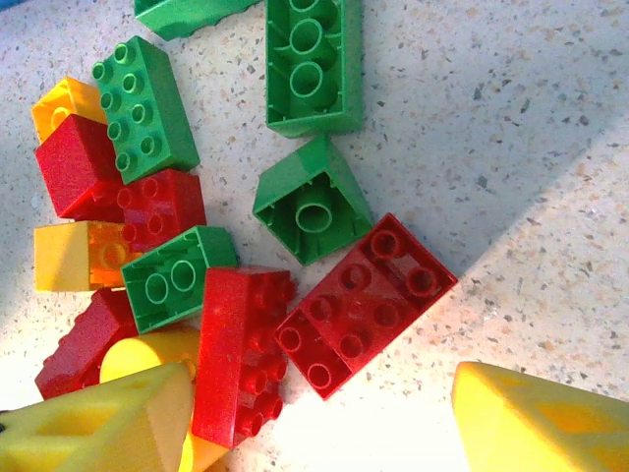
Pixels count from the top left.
Teleop check — nudging the hand 0.055 m forward, would it still be short of the flat red lego?
nope
aim check on the flat red lego, tolerance 0.028 m
yep
